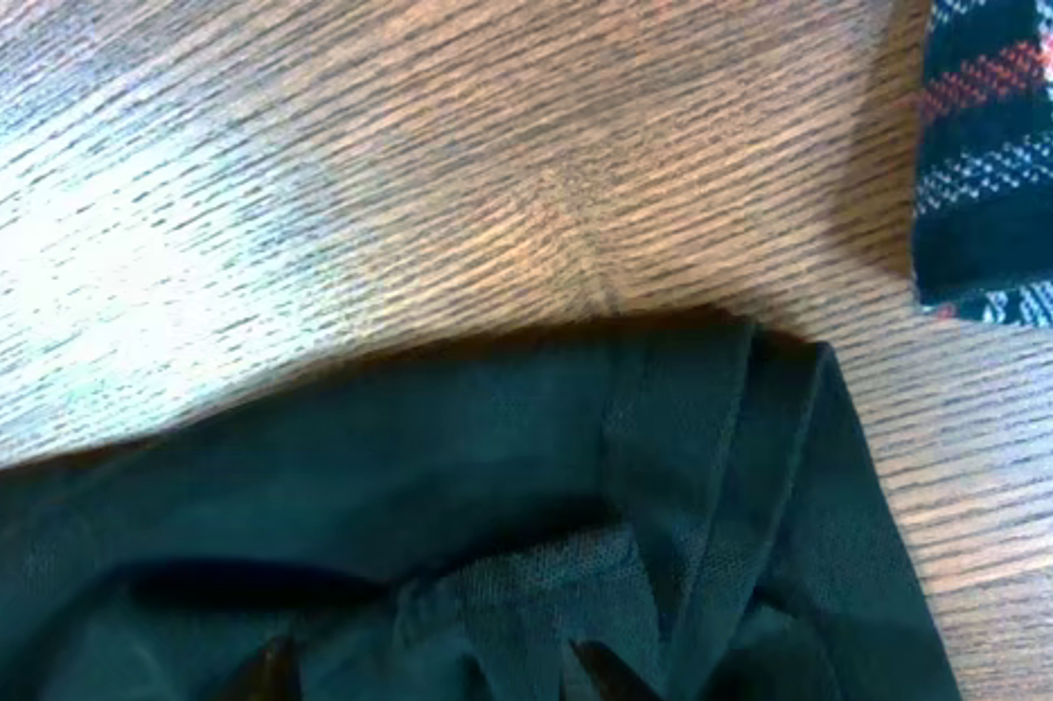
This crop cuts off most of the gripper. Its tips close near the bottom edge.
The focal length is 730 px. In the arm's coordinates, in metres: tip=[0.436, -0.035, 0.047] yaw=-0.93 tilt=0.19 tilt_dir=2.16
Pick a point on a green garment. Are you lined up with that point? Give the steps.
Green garment: at (452, 510)
Spot straight below the gripper: (502, 473)
Offset right in the image ≈ -0.011 m
Offset up in the image ≈ -0.011 m
Image right, in the arm's axes = (cos(yaw), sin(yaw)) = (cos(-0.93), sin(-0.93)) = (0.598, -0.802)
Image up, in the arm's axes = (-sin(yaw), cos(yaw)) = (0.802, 0.598)
Move = offset right × image right + offset up × image up = -0.011 × (0.598, -0.802) + (-0.011) × (0.802, 0.598) = (-0.015, 0.002) m
Target = tip + move = (0.436, -0.035) + (-0.015, 0.002) = (0.421, -0.033) m
Length of the move = √((-0.015)² + 0.002²) = 0.015 m
Lined up (within 0.02 m)? 0.015 < 0.02, so yes
